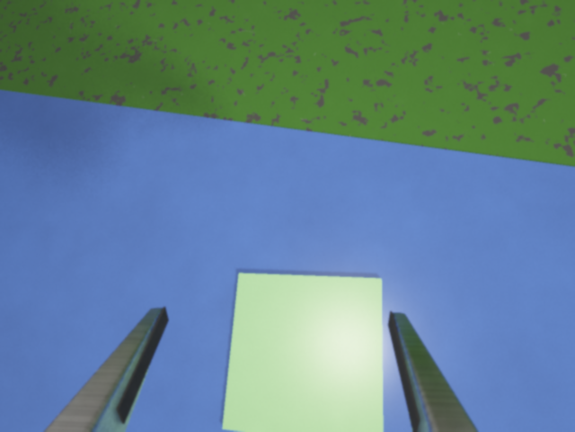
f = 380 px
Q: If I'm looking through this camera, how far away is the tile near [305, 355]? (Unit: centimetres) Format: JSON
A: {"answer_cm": 21.4}
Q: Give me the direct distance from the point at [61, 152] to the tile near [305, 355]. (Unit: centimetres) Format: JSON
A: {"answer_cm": 24.2}
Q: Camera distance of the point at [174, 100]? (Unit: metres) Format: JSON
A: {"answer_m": 0.293}
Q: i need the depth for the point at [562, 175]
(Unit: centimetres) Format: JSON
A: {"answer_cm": 22.2}
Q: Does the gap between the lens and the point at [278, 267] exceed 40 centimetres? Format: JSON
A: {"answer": false}
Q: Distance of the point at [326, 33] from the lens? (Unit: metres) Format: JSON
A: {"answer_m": 0.287}
